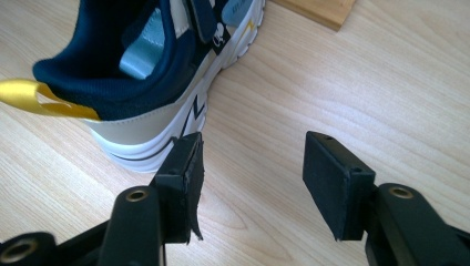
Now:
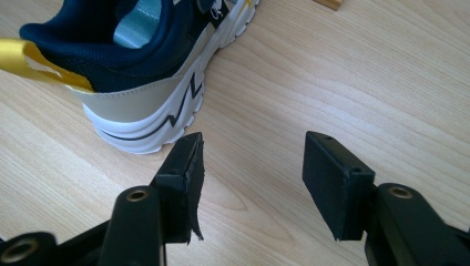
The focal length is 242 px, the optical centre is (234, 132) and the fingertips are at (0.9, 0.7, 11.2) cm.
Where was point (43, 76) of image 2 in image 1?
[53, 112]
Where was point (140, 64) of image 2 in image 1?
[143, 95]
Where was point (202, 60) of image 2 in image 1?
[204, 83]
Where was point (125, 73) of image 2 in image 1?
[130, 104]
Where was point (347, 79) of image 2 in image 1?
[347, 99]
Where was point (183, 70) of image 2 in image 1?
[186, 95]
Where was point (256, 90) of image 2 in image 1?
[257, 110]
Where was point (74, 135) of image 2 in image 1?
[81, 152]
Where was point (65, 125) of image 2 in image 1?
[73, 142]
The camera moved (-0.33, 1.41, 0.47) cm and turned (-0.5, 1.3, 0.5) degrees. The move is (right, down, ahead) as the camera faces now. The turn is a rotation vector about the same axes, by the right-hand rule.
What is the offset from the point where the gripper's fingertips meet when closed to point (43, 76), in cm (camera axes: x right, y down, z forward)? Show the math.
Same point in image 1: (53, 112)
Lens distortion: small
With the camera's turn undone = (53, 112) rotated by (0.5, -1.3, -0.5) degrees = (44, 111)
Disparity in y = 111 - 76 = 35 px
Pixels from centre = 111 - 132 = -21 px
Depth = (focal length * move down - pixels from centre * move ahead) / disparity = (242 * 1.41 - (-21) * 0.47) / 35 = (341.22 - (-9.87)) / 35 = 351.09 / 35 = 10.0 cm
Right of the camera = (x - centre x) * depth / focal length = (43 - 234) * 10.0 / 242 = -7.9 cm
Down from the camera = (y - centre y) * depth / focal length = (76 - 132) * 10.0 / 242 = -2.3 cm
Offset = (right, down, depth) - fingertips = (-7.9, -2.3, 10.0) - (0.9, 0.7, 11.2) = (-8.8, -3.0, -1.2) cm
Between the fingers? no
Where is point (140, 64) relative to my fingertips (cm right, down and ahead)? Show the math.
Same point in image 1: (143, 95)
Lens distortion: small
With the camera's turn undone = (143, 95) rotated by (0.5, -1.3, -0.5) degrees = (136, 93)
Disparity in y = 93 - 64 = 29 px
Pixels from centre = 93 - 132 = -39 px
Depth = (focal length * move down - pixels from centre * move ahead) / disparity = (242 * 1.41 - (-39) * 0.47) / 29 = (341.22 - (-18.33)) / 29 = 359.55 / 29 = 12.4 cm
Right of the camera = (x - centre x) * depth / focal length = (140 - 234) * 12.4 / 242 = -4.8 cm
Down from the camera = (y - centre y) * depth / focal length = (64 - 132) * 12.4 / 242 = -3.5 cm
Offset = (right, down, depth) - fingertips = (-4.8, -3.5, 12.4) - (0.9, 0.7, 11.2) = (-5.7, -4.2, 1.2) cm
Between the fingers? no
